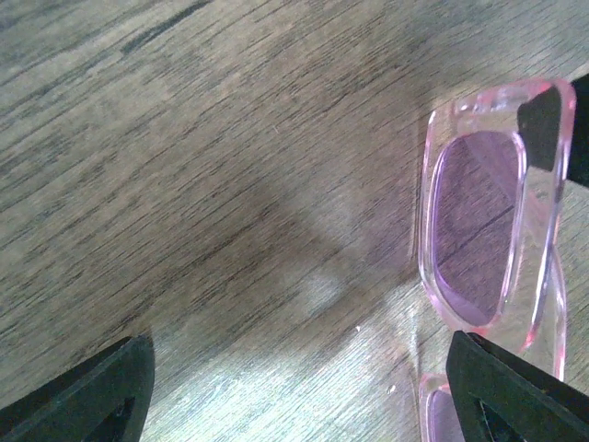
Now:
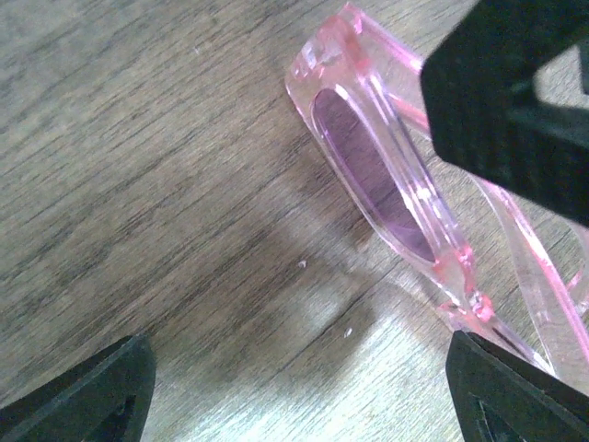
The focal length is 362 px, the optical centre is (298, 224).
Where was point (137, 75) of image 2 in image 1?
[219, 155]
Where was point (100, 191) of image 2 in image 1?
[180, 266]
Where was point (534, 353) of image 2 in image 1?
hidden
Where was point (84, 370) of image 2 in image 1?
on the gripper
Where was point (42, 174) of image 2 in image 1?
[128, 251]
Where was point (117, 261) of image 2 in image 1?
[191, 329]
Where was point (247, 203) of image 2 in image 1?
[312, 274]
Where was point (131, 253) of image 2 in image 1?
[204, 322]
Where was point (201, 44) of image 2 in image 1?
[280, 123]
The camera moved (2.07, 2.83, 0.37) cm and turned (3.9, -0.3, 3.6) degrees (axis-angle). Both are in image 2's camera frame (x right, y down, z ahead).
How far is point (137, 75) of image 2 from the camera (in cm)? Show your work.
Match in image 1: (219, 155)
Lens distortion: small
With the camera's turn undone = (219, 155) rotated by (-3.9, 0.3, -3.6) degrees = (218, 185)
Parallax in y = 185 − 75 = 110 px
Pixels from centre = 185 − 224 = -39 px
Depth = (focal length × move down − pixels from centre × move ahead) / parallax = (362 × 2.83 − (-39) × 0.37) / 110 = (1024.46 − (-14.43)) / 110 = 1038.89 / 110 = 9.4 cm
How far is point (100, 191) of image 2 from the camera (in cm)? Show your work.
Match in image 1: (180, 266)
Lens distortion: small
With the camera's turn undone = (180, 266) rotated by (-3.9, 0.3, -3.6) degrees = (184, 298)
Parallax in y = 298 − 191 = 107 px
Pixels from centre = 298 − 224 = 74 px
Depth = (focal length × move down − pixels from centre × move ahead) / parallax = (362 × 2.83 − 74 × 0.37) / 107 = (1024.46 − 27.38) / 107 = 997.08 / 107 = 9.3 cm
